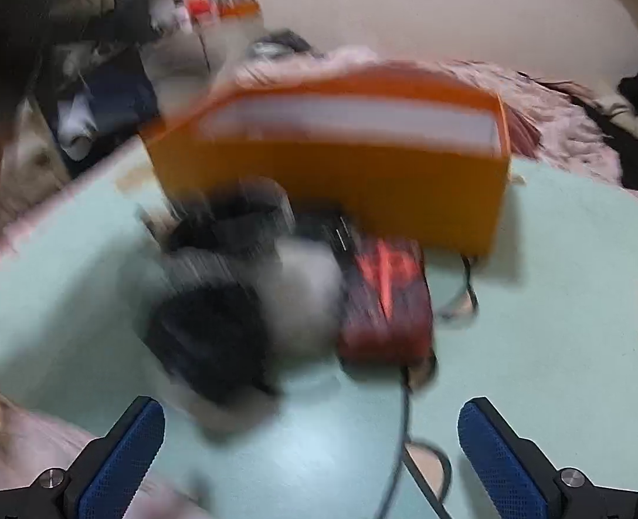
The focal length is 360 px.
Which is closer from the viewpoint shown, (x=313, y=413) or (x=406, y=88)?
(x=313, y=413)

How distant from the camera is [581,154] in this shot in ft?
2.053

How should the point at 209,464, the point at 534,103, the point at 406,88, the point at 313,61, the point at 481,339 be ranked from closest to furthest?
the point at 209,464
the point at 481,339
the point at 406,88
the point at 534,103
the point at 313,61

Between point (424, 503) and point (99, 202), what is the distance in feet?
1.201

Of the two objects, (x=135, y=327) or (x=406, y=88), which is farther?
(x=406, y=88)

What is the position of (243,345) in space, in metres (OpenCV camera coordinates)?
(-0.029, 0.033, 0.136)

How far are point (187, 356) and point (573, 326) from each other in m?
0.181

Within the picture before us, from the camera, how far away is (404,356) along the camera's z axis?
140mm

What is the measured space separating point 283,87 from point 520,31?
47.05 inches

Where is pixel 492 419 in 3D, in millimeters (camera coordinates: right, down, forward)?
(52, 45, 90)

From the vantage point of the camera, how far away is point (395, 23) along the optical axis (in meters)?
1.143

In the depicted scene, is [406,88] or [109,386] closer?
[109,386]

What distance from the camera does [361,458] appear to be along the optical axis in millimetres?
119

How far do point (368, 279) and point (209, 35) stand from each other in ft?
4.593

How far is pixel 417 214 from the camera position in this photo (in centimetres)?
19.6

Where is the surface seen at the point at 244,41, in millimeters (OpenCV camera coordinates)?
(-298, -919, 1297)

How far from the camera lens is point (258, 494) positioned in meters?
0.112

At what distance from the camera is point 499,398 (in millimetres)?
129

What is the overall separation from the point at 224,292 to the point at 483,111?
23.5cm

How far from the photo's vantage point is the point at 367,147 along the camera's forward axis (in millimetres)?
179

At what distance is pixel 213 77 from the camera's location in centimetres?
124.7

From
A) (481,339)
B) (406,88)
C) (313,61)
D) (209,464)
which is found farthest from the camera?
(313,61)

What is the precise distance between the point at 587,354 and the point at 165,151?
0.277 m
